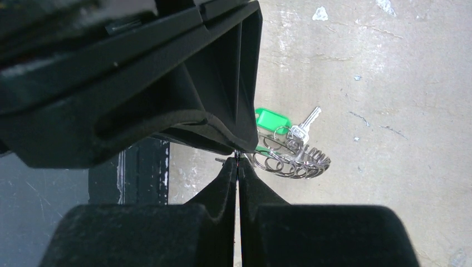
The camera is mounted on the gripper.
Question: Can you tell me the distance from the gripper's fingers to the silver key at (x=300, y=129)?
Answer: 0.16 metres away.

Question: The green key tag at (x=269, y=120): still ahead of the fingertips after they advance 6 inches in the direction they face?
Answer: No

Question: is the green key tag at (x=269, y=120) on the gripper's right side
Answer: Yes

